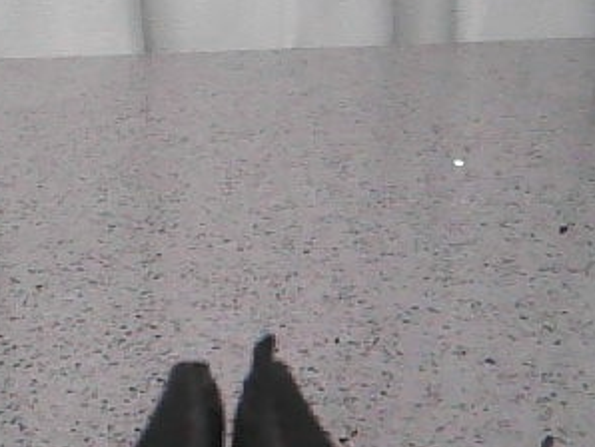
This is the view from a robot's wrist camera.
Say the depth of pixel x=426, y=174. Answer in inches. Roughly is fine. Approx. 17 in
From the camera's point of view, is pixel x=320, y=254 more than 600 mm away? Nope
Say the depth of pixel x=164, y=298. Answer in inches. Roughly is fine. Approx. 13 in
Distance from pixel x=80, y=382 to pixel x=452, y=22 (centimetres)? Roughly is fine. Approx. 41 cm
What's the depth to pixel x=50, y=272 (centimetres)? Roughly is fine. Approx. 35 cm
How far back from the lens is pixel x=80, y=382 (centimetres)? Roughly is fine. Approx. 29 cm
